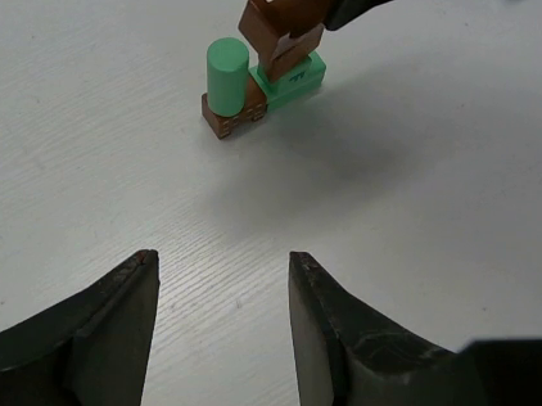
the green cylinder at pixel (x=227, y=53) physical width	1 inch.
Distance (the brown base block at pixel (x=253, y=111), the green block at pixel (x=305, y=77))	2 inches.
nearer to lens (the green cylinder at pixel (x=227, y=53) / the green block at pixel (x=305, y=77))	The green cylinder.
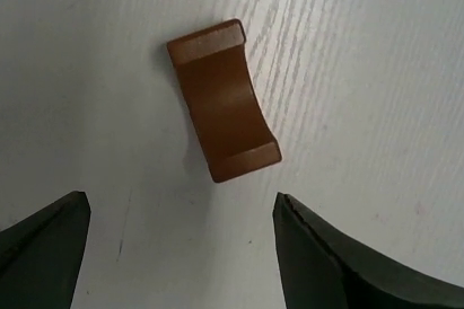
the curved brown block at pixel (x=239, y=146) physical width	1 inch.
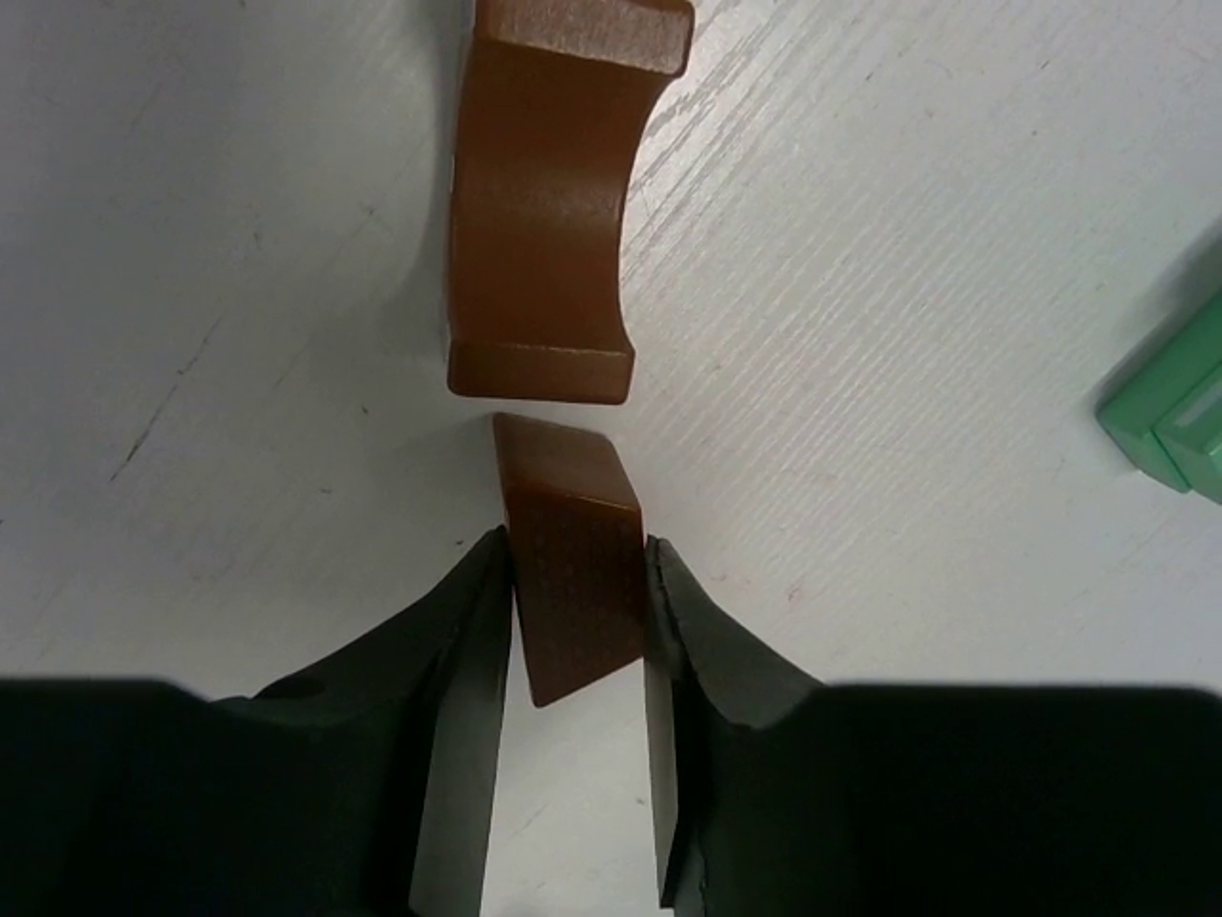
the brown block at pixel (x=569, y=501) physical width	1 inch.
